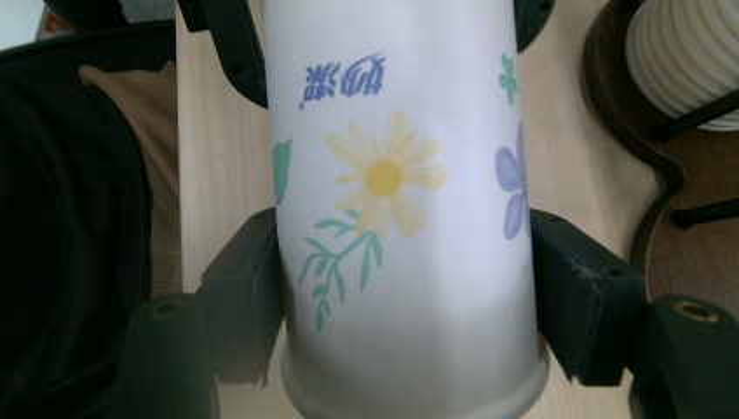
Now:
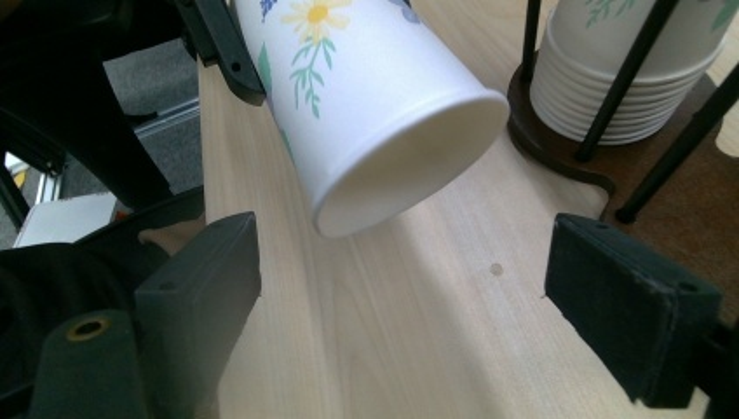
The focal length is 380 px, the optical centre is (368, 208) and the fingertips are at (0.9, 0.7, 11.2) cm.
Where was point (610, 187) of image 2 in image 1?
[676, 180]
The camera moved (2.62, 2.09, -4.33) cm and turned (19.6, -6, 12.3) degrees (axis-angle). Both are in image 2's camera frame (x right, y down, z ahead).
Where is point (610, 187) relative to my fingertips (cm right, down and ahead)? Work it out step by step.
Match in image 1: (676, 180)
Lens distortion: small
With the camera's turn undone = (676, 180) rotated by (-19.6, 6, -12.3) degrees = (749, 237)
Disparity in x = 749 − 610 = 139 px
Pixels from centre = 749 − 368 = 381 px
Depth = (focal length × move right − pixels from centre × move ahead) / disparity = (380 × 2.62 − 381 × (-4.33)) / 139 = (995.6 − (-1649.73)) / 139 = 2645.33 / 139 = 19.0 cm
Right of the camera = (x − centre x) × depth / focal length = (610 − 368) × 19.0 / 380 = 12.1 cm
Down from the camera = (y − centre y) × depth / focal length = (187 − 208) × 19.0 / 380 = -1.1 cm
Offset = (right, down, depth) − fingertips = (12.1, -1.1, 19.0) − (0.9, 0.7, 11.2) = (11.2, -1.8, 7.8) cm
Between the fingers? no
